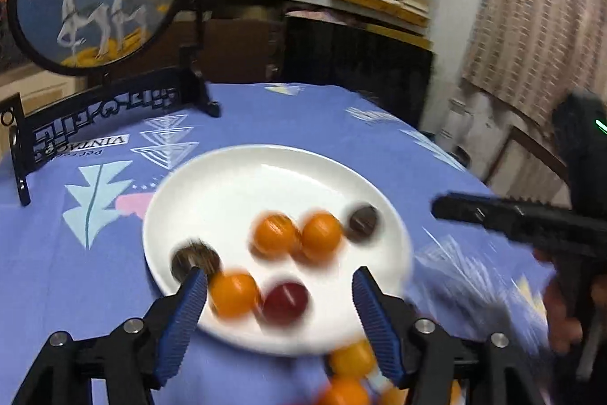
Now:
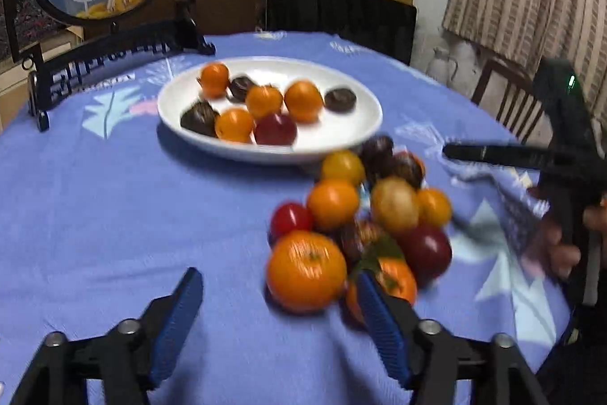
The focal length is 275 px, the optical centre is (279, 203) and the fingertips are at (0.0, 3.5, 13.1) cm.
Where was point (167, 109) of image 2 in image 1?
[155, 238]
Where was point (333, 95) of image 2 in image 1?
[355, 222]
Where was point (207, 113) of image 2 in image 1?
[204, 264]
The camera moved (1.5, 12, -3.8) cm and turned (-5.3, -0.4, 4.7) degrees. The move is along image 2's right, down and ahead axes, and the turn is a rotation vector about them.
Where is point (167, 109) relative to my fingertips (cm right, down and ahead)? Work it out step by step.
Same point in image 1: (155, 238)
Lens distortion: too large to triangulate
Depth ≈ 26.8 cm
Right of the camera ≈ -12.1 cm
Down from the camera ≈ -10.2 cm
Offset = (right, down, depth) − fingertips = (-12.1, -10.2, 26.8) − (0.0, 3.5, 13.1) = (-12.1, -13.7, 13.7) cm
Would closing now pinch that exact spot? no
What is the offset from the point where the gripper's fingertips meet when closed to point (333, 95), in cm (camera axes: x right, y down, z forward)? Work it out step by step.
Same point in image 1: (355, 222)
Lens distortion: too large to triangulate
Depth ≈ 31.6 cm
Right of the camera ≈ 6.7 cm
Down from the camera ≈ -13.3 cm
Offset = (right, down, depth) − fingertips = (6.7, -13.3, 31.6) − (0.0, 3.5, 13.1) = (6.7, -16.8, 18.5) cm
Would closing now pinch that exact spot? no
